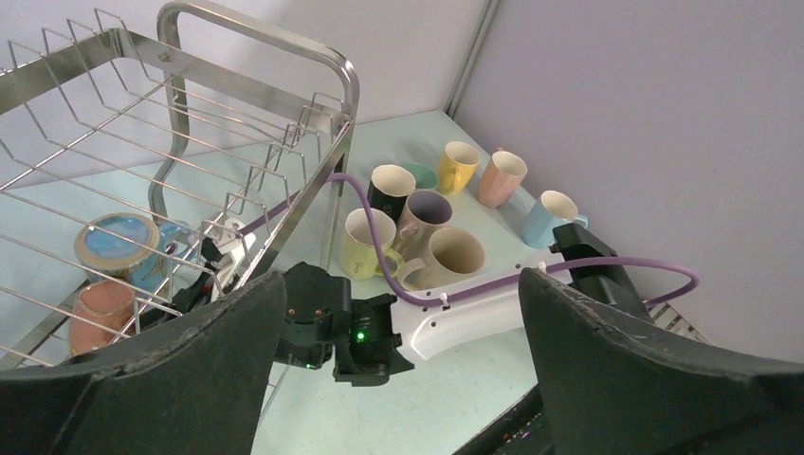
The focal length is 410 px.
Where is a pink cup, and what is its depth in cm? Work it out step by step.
Pixel: (506, 170)
Edge pixels: (488, 205), (514, 155)
Size in the image = √((514 - 488)² + (205 - 155)²) = 56 px
Actual size ≈ 12.4 cm
Distance = focal length × actual size / size in the image = 410 × 12.4 / 56 = 90.8 cm
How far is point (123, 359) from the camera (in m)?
0.07
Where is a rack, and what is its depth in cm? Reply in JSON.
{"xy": [87, 68], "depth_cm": 35.5}
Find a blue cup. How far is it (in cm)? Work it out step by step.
Pixel: (554, 212)
Edge pixels: (522, 230), (574, 205)
Size in the image = √((574 - 522)² + (230 - 205)²) = 58 px
Actual size ≈ 11.6 cm
Distance = focal length × actual size / size in the image = 410 × 11.6 / 58 = 82.0 cm
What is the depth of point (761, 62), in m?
0.64
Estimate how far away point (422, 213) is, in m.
0.74
